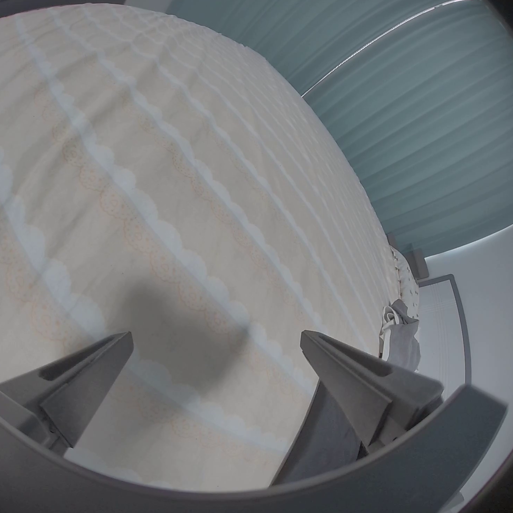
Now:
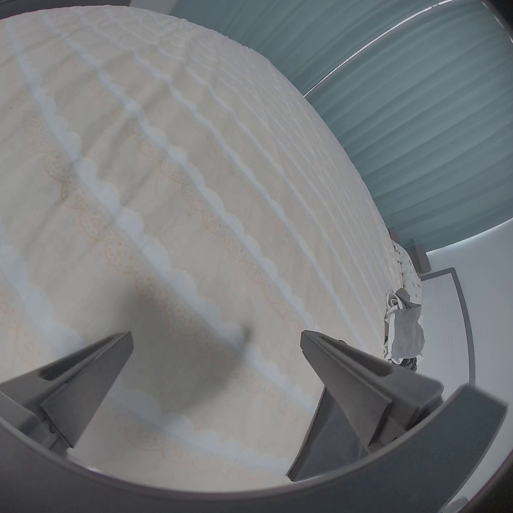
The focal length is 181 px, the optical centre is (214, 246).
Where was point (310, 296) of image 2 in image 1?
[291, 336]
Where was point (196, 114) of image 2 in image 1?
[160, 121]
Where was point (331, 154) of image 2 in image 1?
[328, 158]
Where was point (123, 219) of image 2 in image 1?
[51, 273]
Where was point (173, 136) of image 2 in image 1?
[124, 154]
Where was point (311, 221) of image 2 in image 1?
[299, 244]
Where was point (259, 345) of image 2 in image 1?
[219, 401]
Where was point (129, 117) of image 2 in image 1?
[73, 135]
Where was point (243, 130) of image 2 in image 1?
[221, 137]
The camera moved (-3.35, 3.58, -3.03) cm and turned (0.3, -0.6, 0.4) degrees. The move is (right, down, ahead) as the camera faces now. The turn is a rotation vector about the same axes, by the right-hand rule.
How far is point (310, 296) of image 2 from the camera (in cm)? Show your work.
Match in image 1: (291, 336)
Lens distortion: too large to triangulate
Depth by eye: about 20.5 cm
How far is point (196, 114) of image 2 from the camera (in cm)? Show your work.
Match in image 1: (160, 121)
Lens distortion: too large to triangulate
Depth by eye: about 19.4 cm
